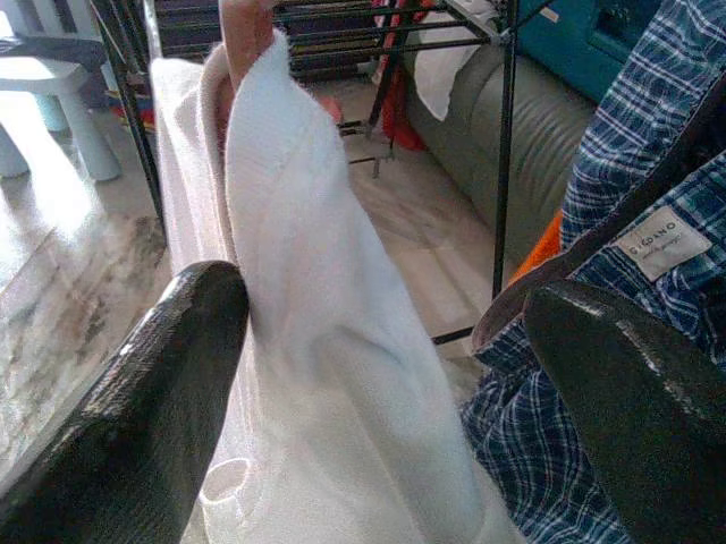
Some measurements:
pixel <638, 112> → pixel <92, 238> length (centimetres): 111.1
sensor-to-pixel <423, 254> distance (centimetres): 106.6
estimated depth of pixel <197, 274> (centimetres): 8.1
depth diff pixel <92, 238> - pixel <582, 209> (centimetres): 73.6
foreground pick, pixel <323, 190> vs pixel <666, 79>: pixel <323, 190>
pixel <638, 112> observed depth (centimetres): 27.9
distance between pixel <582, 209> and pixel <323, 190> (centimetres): 28.8
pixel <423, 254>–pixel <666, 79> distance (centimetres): 80.9
